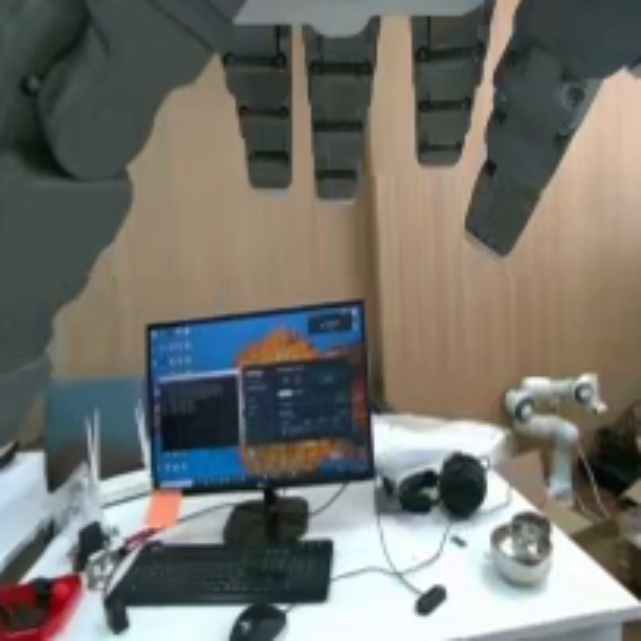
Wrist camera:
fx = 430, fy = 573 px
Depth reading at the point at [124, 372]? I need it in feet.
around 9 feet
From where this photo was taken, how far away is the point at [227, 350]? I need it in feet.
around 3 feet
Tell me how far into the scene the monitor at [262, 397] sits, measured from the camera. I need it in feet.
around 3 feet
Could you estimate how far the point at [604, 230] is from the camera? I need it in feet.
around 9 feet
the point at [186, 589] vs the point at [215, 284], which is further away
the point at [215, 284]
